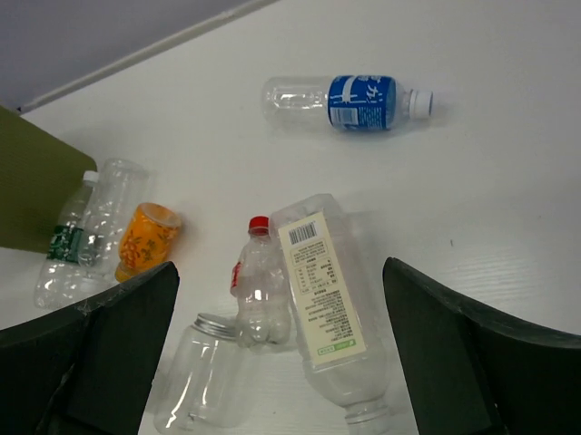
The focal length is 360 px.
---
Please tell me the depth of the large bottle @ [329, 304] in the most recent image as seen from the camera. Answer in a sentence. It's 323mm away.
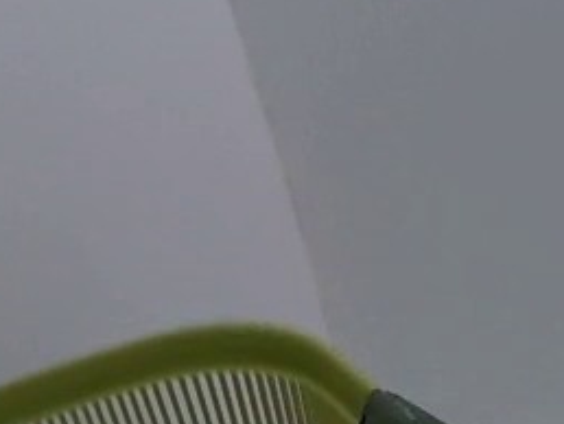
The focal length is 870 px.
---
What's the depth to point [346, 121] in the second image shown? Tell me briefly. Around 557mm.
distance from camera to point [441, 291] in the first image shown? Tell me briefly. Depth: 104mm.
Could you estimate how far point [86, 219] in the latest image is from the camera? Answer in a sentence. That's 504mm.
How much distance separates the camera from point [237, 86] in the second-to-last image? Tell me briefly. 563mm.
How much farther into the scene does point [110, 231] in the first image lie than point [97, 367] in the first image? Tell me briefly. About 496mm further away.
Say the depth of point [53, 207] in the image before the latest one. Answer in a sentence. I'd estimate 596mm.
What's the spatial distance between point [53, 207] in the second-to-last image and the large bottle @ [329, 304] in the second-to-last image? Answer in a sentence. That's roughly 520mm.
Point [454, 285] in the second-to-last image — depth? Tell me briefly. 359mm from the camera.
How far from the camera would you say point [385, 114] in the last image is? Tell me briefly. Estimated at 525mm.
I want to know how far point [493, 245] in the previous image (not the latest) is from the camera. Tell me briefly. Roughly 355mm from the viewpoint.
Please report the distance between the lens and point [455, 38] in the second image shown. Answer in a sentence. I'd estimate 465mm.
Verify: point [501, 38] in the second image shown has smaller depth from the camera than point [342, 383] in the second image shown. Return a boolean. False
